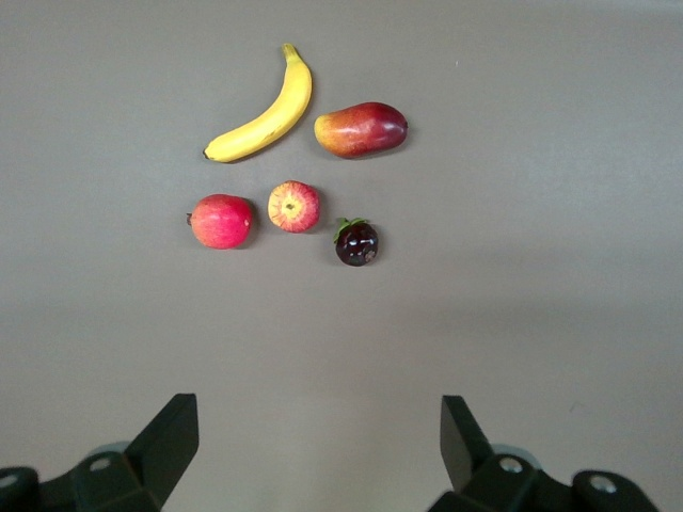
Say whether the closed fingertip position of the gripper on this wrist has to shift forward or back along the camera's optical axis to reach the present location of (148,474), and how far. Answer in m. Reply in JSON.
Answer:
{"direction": "back", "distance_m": 0.049}

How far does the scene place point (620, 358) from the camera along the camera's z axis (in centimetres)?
60.4

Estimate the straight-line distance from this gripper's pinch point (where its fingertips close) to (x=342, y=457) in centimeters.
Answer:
54.5

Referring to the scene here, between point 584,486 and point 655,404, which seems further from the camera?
point 655,404

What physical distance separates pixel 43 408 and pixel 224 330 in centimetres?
33.4

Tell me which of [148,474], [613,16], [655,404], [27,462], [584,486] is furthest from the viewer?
[27,462]

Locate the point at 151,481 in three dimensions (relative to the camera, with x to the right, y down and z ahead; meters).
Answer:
(-0.055, 0.063, 0.117)

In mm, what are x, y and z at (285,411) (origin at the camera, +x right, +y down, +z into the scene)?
(-93, 235, 644)

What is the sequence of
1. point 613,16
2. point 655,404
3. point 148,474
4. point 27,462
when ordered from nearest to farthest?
point 148,474
point 613,16
point 655,404
point 27,462

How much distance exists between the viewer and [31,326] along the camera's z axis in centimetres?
64.5

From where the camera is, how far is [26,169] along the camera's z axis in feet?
2.004

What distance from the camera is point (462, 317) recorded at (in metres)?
0.608

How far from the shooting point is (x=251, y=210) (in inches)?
23.84

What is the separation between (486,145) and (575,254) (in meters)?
0.202

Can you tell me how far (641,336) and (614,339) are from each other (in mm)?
39

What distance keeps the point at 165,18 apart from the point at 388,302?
1.677 ft

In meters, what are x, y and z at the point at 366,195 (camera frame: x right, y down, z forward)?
(0.031, -0.093, 0.593)

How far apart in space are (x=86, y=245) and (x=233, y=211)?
0.260m

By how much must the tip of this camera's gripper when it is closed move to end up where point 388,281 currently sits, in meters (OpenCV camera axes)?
(0.075, -0.032, 0.443)

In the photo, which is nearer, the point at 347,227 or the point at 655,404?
the point at 347,227

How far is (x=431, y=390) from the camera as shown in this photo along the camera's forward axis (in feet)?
2.054

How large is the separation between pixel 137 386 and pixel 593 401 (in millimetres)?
704

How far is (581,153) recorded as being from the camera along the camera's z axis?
0.568 m

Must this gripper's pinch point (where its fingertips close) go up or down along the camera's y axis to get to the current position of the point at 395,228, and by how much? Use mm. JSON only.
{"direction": "up", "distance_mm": 108}

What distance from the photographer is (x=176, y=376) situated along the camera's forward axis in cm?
64.5

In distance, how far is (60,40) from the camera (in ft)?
1.915
